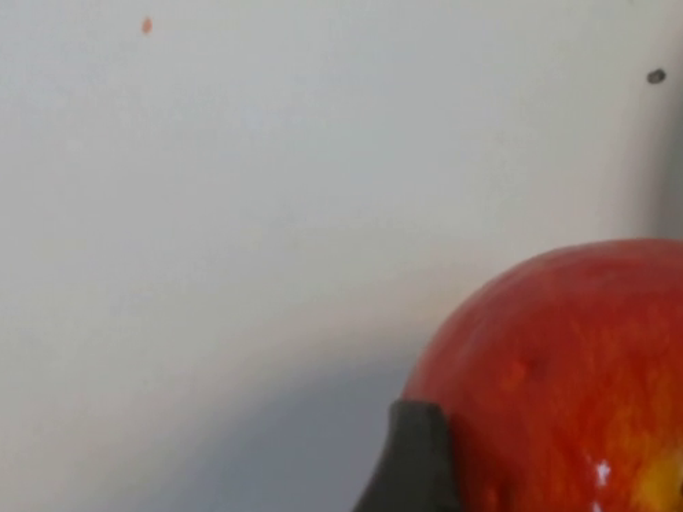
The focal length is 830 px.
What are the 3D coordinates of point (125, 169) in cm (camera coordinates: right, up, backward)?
(-5.1, 2.0, -19.9)

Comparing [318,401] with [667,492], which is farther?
[318,401]

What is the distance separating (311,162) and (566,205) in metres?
0.059

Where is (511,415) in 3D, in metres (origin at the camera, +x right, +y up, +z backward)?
(0.019, -0.018, -0.093)

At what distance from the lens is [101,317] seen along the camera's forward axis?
0.643 feet

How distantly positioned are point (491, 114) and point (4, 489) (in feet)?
0.466

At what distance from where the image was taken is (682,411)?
8.9 centimetres

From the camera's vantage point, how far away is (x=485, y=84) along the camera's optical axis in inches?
7.57

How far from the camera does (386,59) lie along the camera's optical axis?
196 millimetres

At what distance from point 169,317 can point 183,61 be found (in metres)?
0.061

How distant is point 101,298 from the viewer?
197 mm

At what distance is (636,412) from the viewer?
8.9 cm

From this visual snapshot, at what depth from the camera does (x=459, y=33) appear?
0.194 m

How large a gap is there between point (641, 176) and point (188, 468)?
0.122m

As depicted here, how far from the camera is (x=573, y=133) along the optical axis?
189mm

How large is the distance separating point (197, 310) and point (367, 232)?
0.044m

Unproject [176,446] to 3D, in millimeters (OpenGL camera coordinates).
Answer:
(-38, -44, -191)

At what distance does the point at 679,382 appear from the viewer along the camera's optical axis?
0.089 m

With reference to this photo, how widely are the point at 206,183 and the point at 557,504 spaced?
13.0cm

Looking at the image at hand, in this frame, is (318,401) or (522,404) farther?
(318,401)

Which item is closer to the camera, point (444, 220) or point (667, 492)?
point (667, 492)
